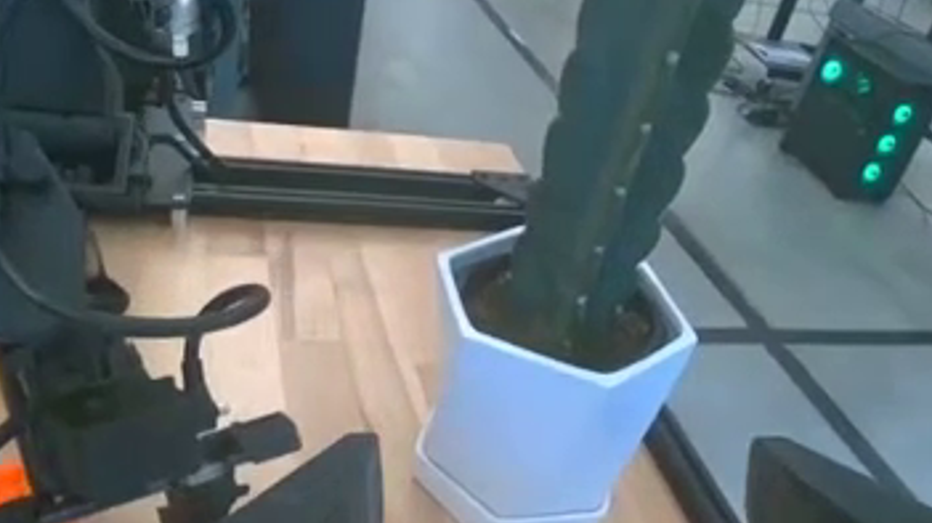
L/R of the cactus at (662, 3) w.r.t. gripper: right
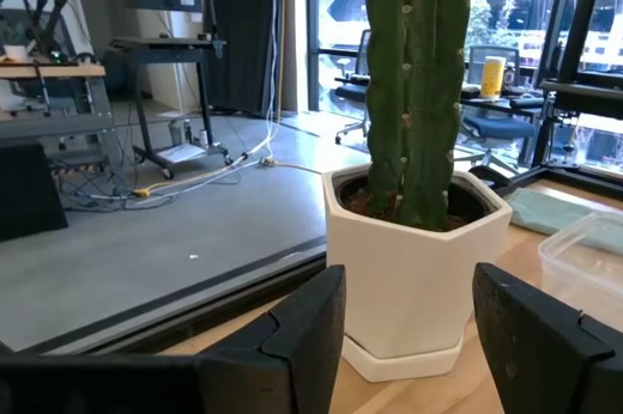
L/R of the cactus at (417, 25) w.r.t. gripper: right
